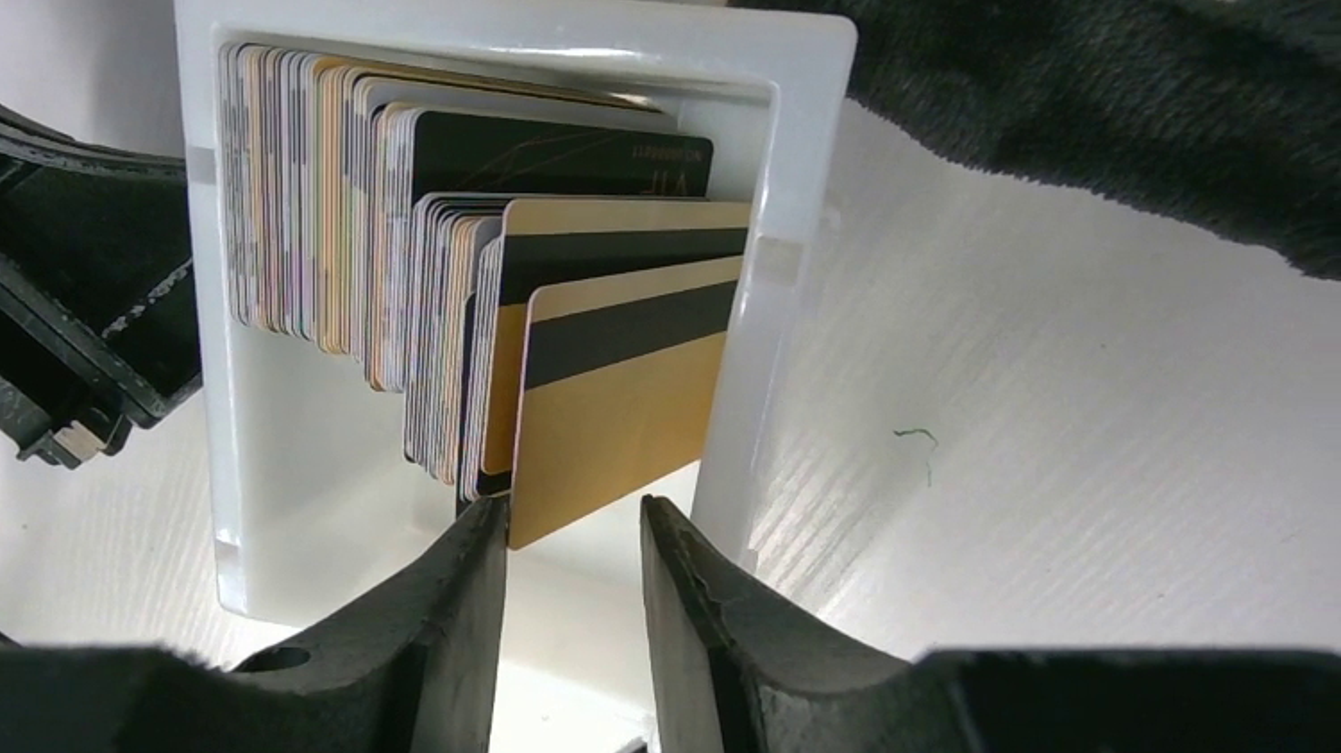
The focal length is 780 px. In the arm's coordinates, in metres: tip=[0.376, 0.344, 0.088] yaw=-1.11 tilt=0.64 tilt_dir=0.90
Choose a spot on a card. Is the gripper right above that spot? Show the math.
Card: pixel (623, 331)
Spot straight below the gripper: (571, 511)
Error right in the picture ≈ 0.007 m
Error up in the picture ≈ 0.034 m
Picture right, in the arm's axes = (cos(yaw), sin(yaw)) = (cos(-1.11), sin(-1.11)) = (0.445, -0.896)
Picture up, in the arm's axes = (-sin(yaw), cos(yaw)) = (0.896, 0.445)
Move = error right × picture right + error up × picture up = 0.007 × (0.445, -0.896) + 0.034 × (0.896, 0.445) = (0.034, 0.009) m
Target = tip + move = (0.376, 0.344) + (0.034, 0.009) = (0.410, 0.353) m
Distance to move = √(0.034² + 0.009²) = 0.035 m
Lined up (within 0.02 m)? 0.035 ≥ 0.02, so no
